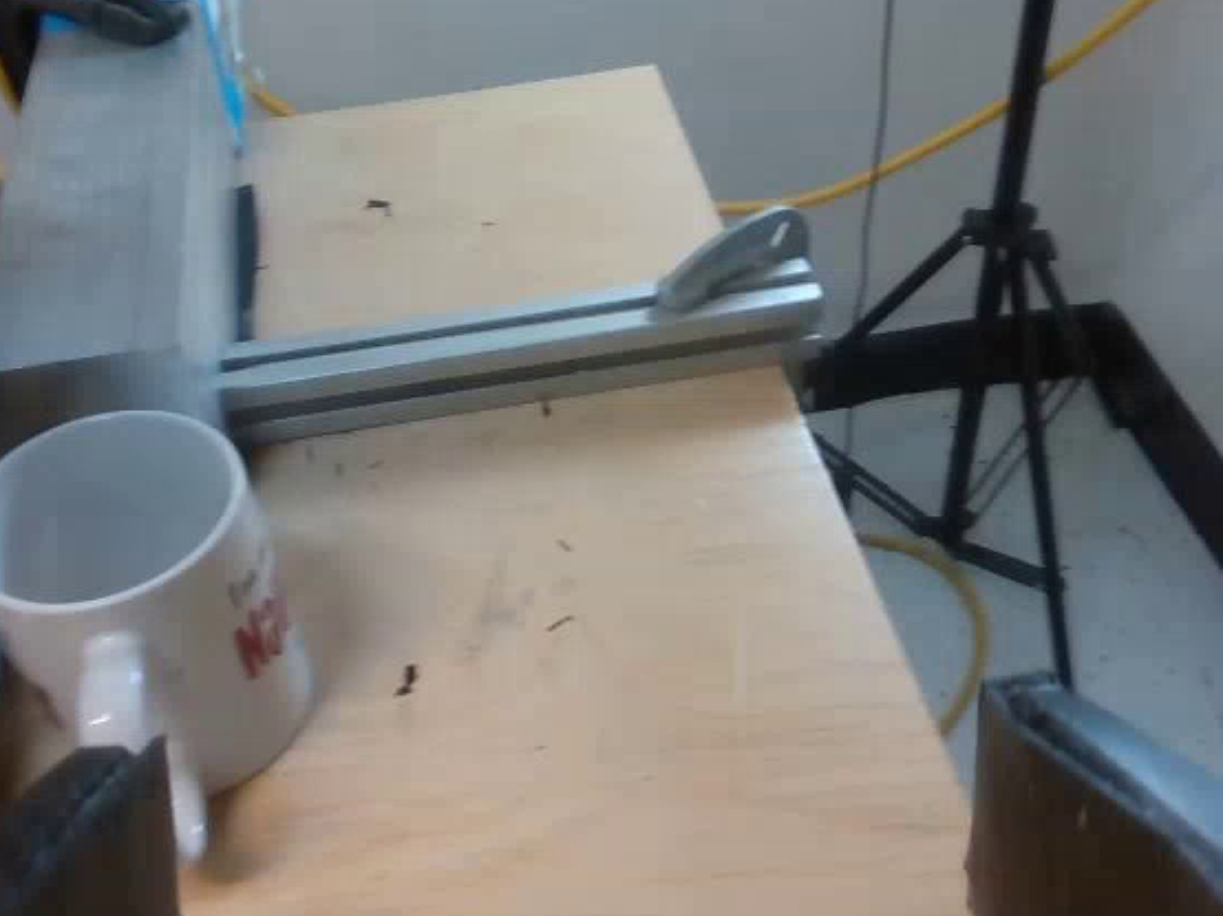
Question: the white mug, width
[1] 36 millimetres
[2] 77 millimetres
Answer: 2

Question: Which has the larger distance to the camera, the black tripod or the worktop?
[1] the worktop
[2] the black tripod
Answer: 2

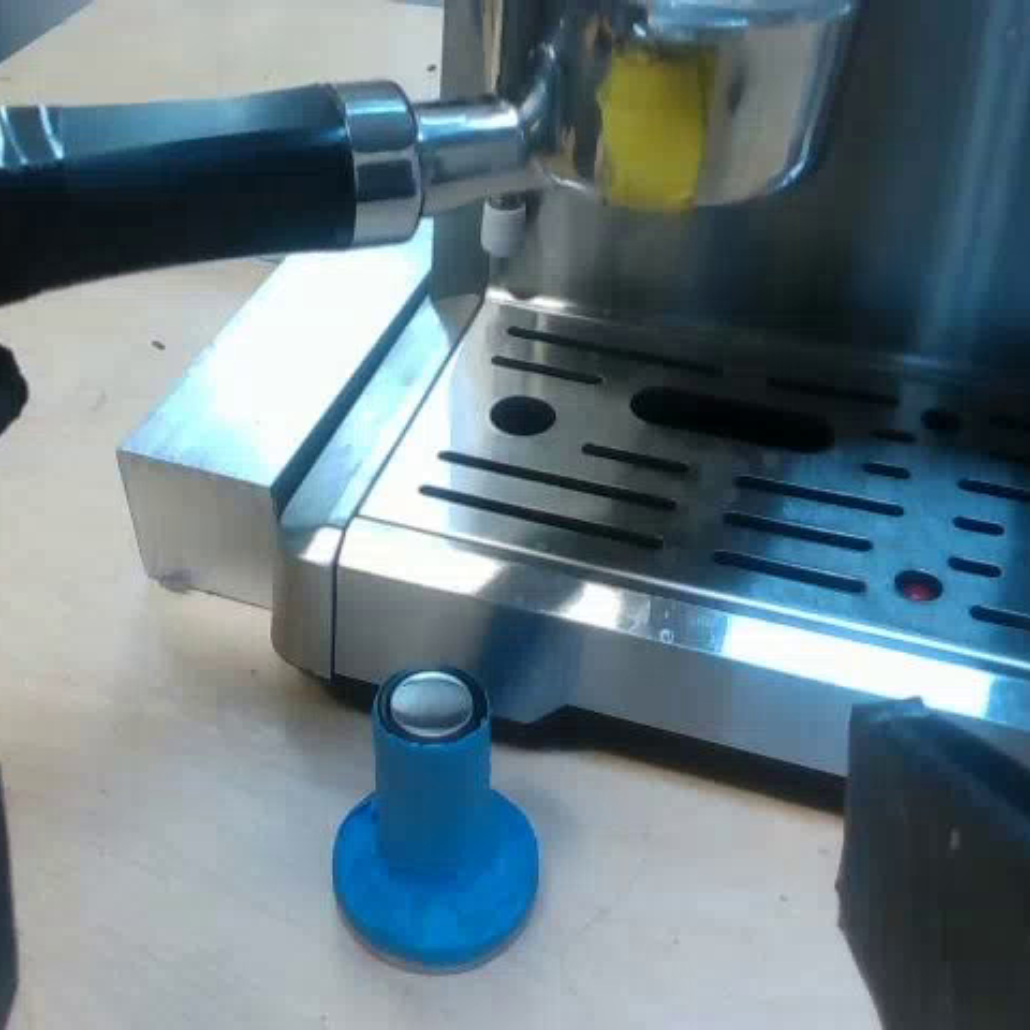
Question: the tamper, width
[1] 46 millimetres
[2] 85 millimetres
[3] 157 millimetres
Answer: 1

Question: Which has the larger distance to the camera, the drip tray or the tamper?
[1] the drip tray
[2] the tamper
Answer: 1

